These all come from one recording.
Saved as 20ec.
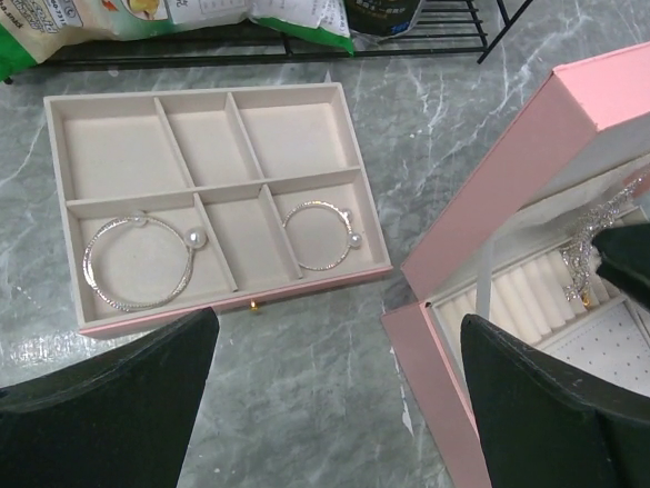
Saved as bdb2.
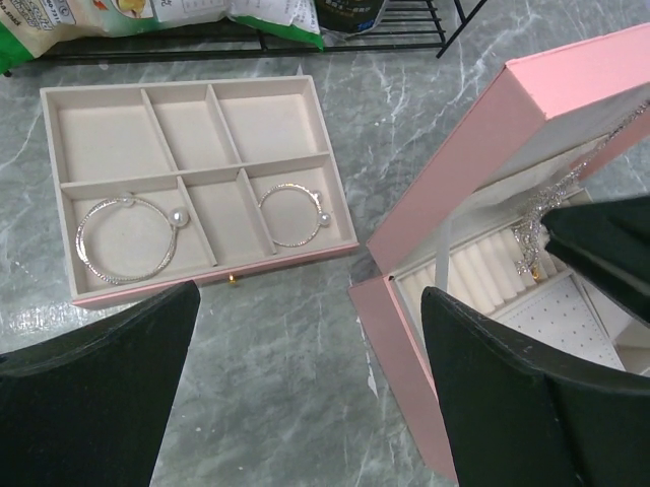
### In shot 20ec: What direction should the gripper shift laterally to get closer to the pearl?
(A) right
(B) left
B

